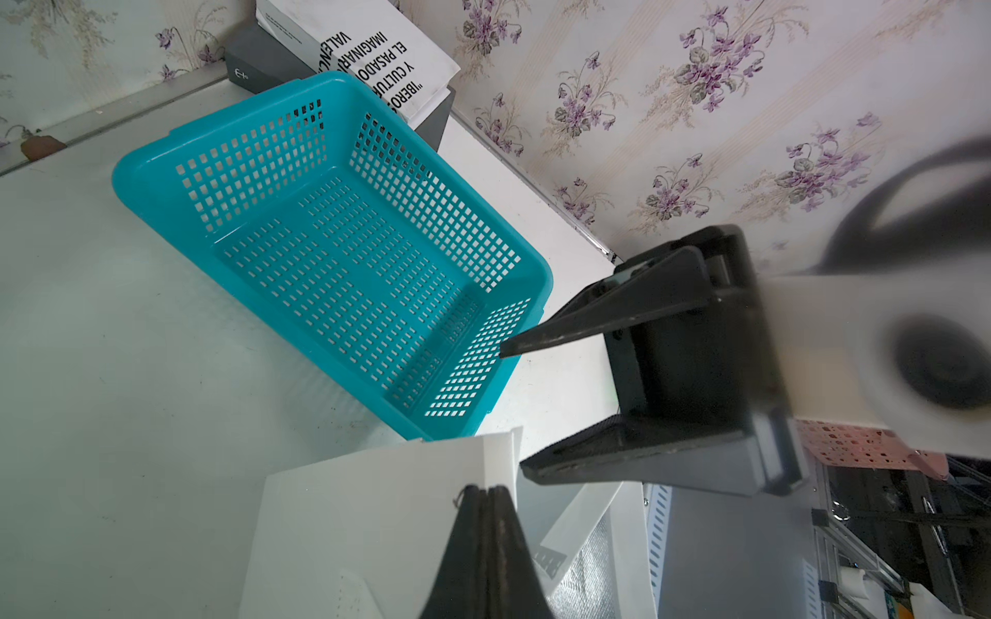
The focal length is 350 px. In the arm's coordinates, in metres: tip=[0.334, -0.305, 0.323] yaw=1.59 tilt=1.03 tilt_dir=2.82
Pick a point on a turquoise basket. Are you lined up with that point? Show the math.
Turquoise basket: at (297, 192)
Spot straight below the gripper: (332, 496)
Offset right in the picture ≈ -0.103 m
Offset up in the picture ≈ 0.314 m
Picture right, in the arm's axes = (cos(yaw), sin(yaw)) = (cos(1.59), sin(1.59)) = (-0.019, 1.000)
Picture up, in the arm's axes = (-sin(yaw), cos(yaw)) = (-1.000, -0.019)
Move = offset right * picture right + offset up * picture up = -0.103 * (-0.019, 1.000) + 0.314 * (-1.000, -0.019) = (-0.312, -0.109) m
Target = tip + move = (0.334, -0.305) + (-0.312, -0.109) = (0.022, -0.414) m
Distance to move = sqrt((-0.312)^2 + (-0.109)^2) = 0.330 m
Lined up (within 0.02 m)? 0.330 >= 0.02, so no
